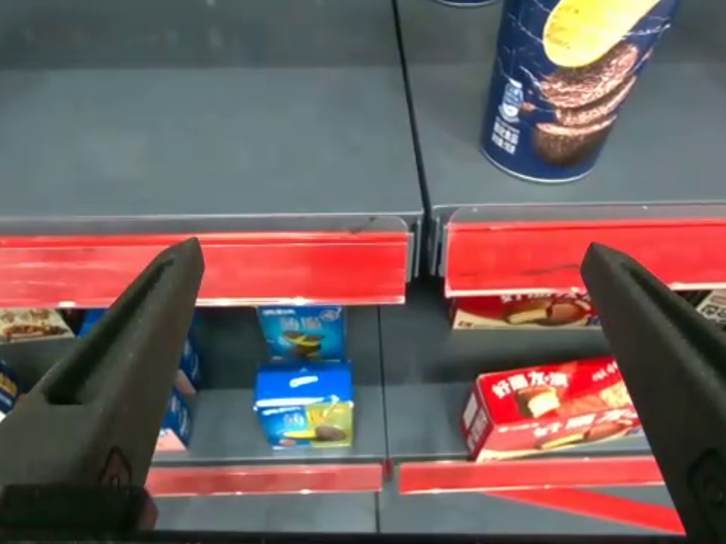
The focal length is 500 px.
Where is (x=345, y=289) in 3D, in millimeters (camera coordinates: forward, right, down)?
(273, -10, 10)

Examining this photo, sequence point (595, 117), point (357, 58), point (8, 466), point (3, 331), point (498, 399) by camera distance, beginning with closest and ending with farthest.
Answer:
point (8, 466) < point (595, 117) < point (357, 58) < point (498, 399) < point (3, 331)

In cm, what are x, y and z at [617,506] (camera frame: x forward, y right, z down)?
(75.5, 38.9, 36.0)

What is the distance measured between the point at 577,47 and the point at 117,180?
0.240 metres

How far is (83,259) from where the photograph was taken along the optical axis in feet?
0.826

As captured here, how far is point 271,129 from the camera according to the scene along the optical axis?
298mm

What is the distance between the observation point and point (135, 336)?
0.290 ft

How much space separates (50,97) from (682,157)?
1.274 ft

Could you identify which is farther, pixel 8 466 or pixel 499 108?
pixel 499 108

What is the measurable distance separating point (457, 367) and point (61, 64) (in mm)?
539

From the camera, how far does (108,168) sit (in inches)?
10.90

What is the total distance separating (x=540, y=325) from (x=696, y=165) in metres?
0.438

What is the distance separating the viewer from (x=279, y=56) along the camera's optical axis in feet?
1.134

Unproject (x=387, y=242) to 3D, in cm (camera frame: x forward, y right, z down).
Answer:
(26.2, 1.3, -1.5)

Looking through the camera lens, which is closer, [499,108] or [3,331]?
[499,108]

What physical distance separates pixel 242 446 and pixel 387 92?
1.481 feet

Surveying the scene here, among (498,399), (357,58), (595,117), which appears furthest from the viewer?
(498,399)

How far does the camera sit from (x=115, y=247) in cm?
25.0

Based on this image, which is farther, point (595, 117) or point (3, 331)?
point (3, 331)

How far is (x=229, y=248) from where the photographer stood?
0.848 ft

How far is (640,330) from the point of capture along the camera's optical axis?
99 millimetres

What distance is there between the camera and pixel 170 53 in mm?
347

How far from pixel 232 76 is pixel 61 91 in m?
0.110
